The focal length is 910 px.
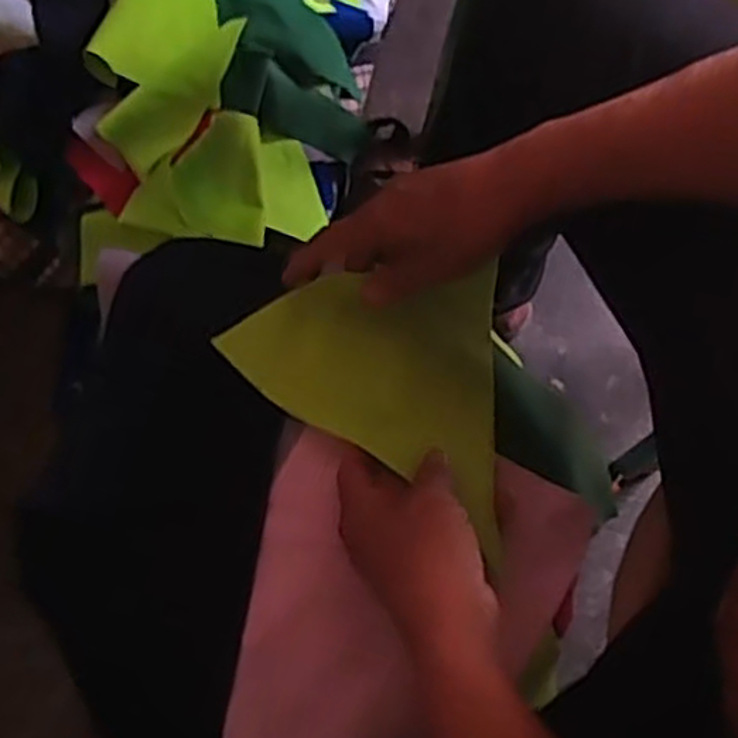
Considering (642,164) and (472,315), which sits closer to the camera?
(642,164)

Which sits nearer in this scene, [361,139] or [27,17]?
[27,17]

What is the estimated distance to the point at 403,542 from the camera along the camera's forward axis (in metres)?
0.423

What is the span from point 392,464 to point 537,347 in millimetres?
389

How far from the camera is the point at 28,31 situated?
751 mm

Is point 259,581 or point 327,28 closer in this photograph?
point 259,581

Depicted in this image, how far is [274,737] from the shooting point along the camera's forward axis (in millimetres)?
484

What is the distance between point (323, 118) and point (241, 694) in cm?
51.1

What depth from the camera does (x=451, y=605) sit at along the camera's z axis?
1.321ft

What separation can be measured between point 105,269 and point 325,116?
0.312m

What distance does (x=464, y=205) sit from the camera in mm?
417

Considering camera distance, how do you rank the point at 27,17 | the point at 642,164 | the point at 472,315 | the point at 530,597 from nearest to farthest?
the point at 642,164 → the point at 530,597 → the point at 472,315 → the point at 27,17

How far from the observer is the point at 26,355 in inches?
34.74

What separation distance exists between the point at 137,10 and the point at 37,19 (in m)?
0.084

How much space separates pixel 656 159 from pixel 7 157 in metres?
0.611

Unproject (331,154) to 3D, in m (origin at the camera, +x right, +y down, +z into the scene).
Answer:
(-0.033, -0.192, 0.818)

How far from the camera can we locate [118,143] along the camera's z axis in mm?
752

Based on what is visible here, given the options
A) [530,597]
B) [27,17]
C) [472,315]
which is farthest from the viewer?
[27,17]

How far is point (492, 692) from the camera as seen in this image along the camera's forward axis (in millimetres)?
373

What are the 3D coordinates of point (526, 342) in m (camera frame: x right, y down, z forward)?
(0.149, -0.025, 0.853)

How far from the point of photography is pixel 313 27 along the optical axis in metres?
0.812

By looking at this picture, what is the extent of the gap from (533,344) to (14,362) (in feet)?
1.605

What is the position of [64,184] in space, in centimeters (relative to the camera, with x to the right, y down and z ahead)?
(-26.0, -15.8, 79.7)
